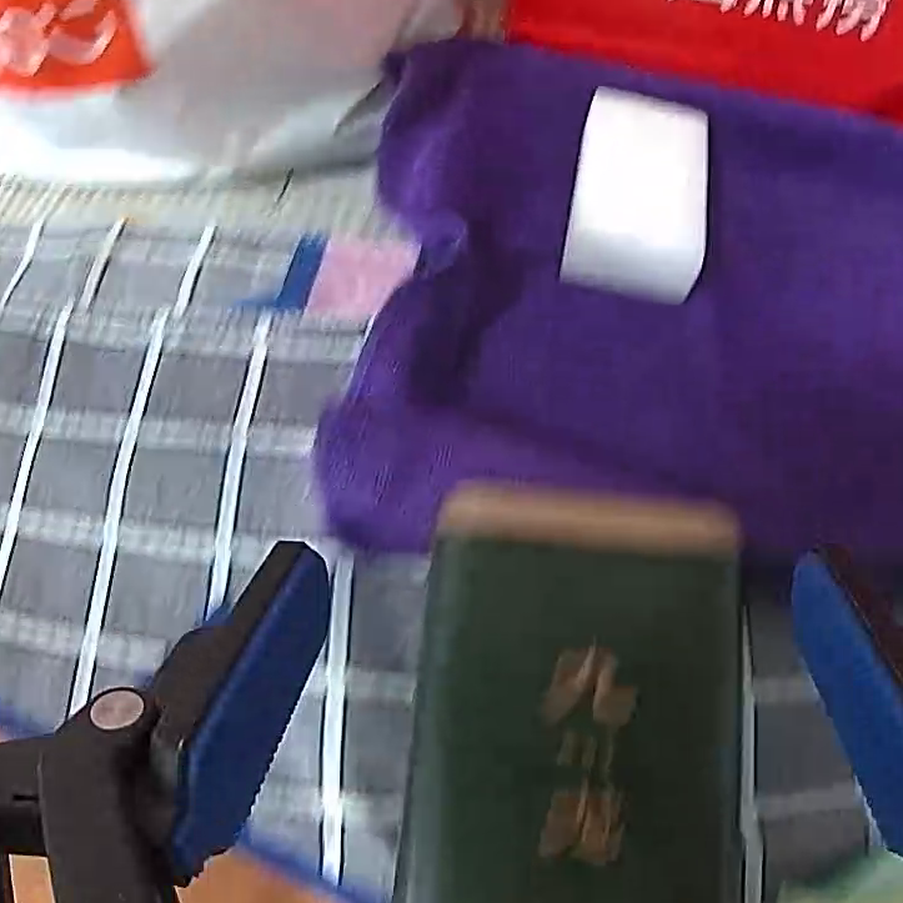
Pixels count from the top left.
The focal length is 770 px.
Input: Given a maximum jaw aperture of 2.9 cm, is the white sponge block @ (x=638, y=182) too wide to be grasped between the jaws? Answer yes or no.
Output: Yes.
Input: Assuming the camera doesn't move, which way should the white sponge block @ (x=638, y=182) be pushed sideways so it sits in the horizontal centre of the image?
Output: Left.
